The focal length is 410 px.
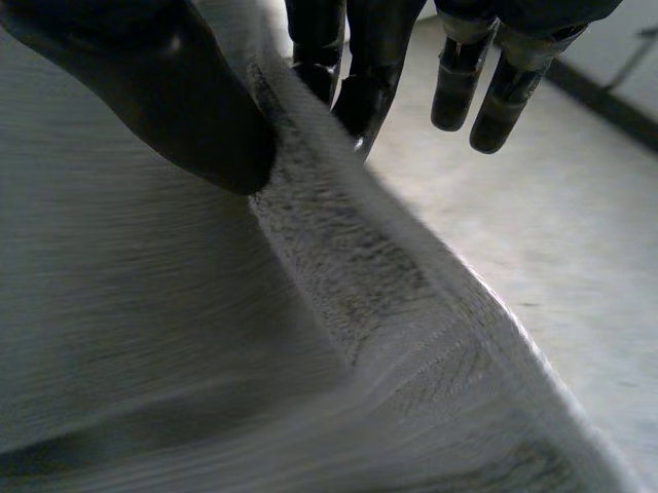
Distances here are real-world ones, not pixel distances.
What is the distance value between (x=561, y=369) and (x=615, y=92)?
0.85 m

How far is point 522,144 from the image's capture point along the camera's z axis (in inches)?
40.74

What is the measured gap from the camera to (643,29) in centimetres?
100.3

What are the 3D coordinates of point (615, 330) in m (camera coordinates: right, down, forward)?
(0.554, 0.167, 0.767)

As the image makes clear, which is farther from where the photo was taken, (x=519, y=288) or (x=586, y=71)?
(x=586, y=71)

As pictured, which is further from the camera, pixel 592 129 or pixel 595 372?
pixel 592 129

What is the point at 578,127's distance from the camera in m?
1.12

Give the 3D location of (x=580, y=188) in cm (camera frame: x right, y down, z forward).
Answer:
(62.0, -13.3, 97.7)

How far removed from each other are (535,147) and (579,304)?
0.45 m

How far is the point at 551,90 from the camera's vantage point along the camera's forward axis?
120.6 cm

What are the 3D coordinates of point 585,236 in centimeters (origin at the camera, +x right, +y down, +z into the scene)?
(57.5, -1.4, 88.8)

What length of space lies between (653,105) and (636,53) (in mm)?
140

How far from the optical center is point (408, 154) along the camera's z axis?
93.9 cm

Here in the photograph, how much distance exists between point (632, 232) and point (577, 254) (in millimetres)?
189

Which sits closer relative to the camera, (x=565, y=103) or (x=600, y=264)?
(x=600, y=264)

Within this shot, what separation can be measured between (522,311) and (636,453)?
270 mm

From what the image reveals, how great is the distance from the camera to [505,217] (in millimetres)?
878

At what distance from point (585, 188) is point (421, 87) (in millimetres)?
487

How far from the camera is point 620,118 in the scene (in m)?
1.12

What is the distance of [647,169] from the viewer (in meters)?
1.07

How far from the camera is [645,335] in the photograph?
2.536 ft
